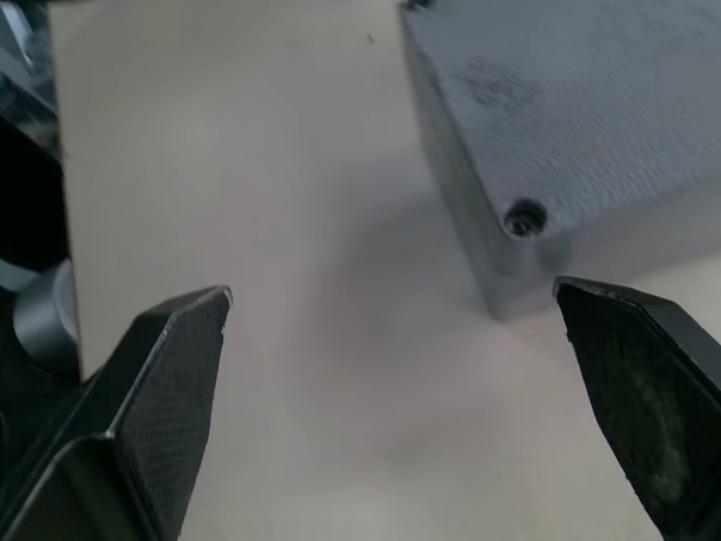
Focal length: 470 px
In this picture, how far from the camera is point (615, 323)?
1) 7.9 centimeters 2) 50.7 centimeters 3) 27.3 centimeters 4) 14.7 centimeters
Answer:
1)
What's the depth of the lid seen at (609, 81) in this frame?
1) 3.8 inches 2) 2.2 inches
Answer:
1)
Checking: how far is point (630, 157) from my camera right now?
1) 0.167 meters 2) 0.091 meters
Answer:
2)
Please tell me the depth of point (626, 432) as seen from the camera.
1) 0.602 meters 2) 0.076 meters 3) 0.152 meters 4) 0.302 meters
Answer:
2)
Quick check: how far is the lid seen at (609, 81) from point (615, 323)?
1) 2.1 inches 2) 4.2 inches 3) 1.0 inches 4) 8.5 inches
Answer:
1)
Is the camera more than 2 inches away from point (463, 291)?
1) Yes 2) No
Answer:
1)
